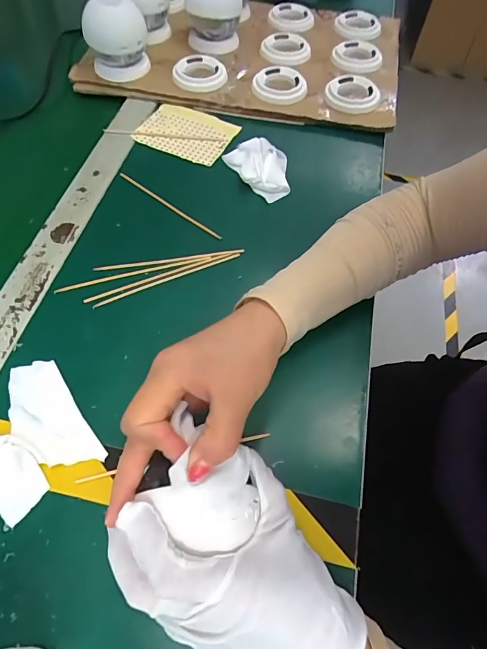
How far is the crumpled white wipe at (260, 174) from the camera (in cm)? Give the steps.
Edges: (239, 144), (289, 194)
Actual size ≈ 8.1 cm
Size in pixels = sqrt((289 - 239)^2 + (194 - 144)^2) = 71 px
Focal length ≈ 400 px
Depth = focal length * actual size / size in pixels = 400 * 8.1 / 71 = 45.6 cm
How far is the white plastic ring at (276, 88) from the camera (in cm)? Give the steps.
Edges: (251, 86), (307, 86)
Actual size ≈ 7.3 cm
Size in pixels = 307 - 251 = 56 px
Depth = focal length * actual size / size in pixels = 400 * 7.3 / 56 = 52.1 cm
